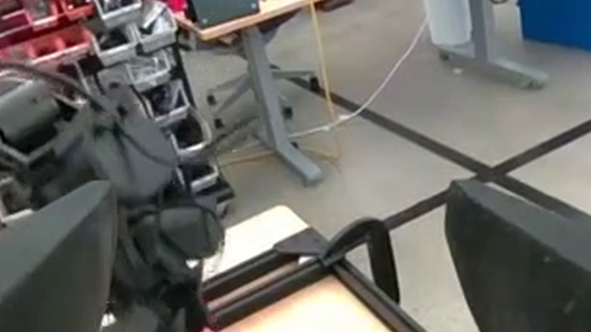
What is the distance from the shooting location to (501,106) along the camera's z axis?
2925mm

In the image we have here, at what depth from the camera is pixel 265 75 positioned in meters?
2.717

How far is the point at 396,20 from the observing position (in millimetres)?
4285

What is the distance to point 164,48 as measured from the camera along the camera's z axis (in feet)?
7.301

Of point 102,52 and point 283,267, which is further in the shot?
point 102,52

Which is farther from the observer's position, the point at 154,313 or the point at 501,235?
the point at 154,313

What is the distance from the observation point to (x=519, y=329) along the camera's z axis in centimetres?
9.1

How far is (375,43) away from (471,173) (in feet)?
5.636

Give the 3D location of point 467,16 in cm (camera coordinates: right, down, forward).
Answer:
(89.6, -79.6, 331.7)

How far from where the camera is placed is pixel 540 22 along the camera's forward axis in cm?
338.8

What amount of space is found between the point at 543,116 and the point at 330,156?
92.3 cm

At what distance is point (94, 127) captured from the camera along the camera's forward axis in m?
0.424

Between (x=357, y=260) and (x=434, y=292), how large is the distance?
1.228 meters

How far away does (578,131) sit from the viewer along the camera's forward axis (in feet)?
8.535

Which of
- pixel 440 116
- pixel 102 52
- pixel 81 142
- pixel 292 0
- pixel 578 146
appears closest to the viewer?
pixel 81 142

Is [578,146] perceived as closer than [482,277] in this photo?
No

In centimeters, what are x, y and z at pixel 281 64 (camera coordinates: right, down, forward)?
(-9.8, -64.1, 384.4)

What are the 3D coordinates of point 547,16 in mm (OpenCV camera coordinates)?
(1310, -792, 3336)

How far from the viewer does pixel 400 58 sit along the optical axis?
12.089ft

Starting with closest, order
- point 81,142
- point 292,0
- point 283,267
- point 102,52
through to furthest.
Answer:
point 81,142 → point 283,267 → point 102,52 → point 292,0

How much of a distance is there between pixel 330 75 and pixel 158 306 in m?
3.284

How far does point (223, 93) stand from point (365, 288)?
2.830m

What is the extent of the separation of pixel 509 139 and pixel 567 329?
8.927 feet
